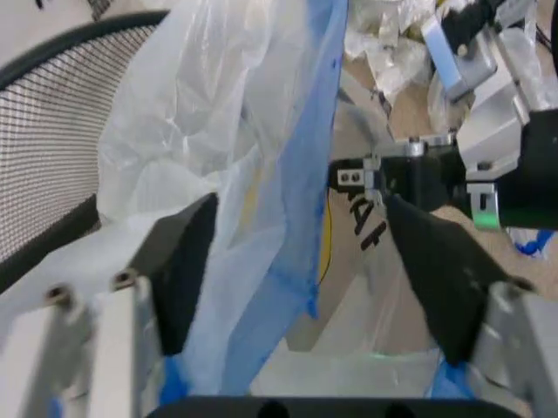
the point at column 17, row 38 range from camera = 11 inches
distance camera to the point at column 120, row 48 = 15 inches
the point at column 51, row 241 camera range = 19 inches
the point at column 520, row 264 depth value = 25 inches
farther from lens, the point at column 463, row 184 or the point at column 401, row 47 = The point at column 401, row 47
viewer distance to the point at column 25, row 192 = 16 inches
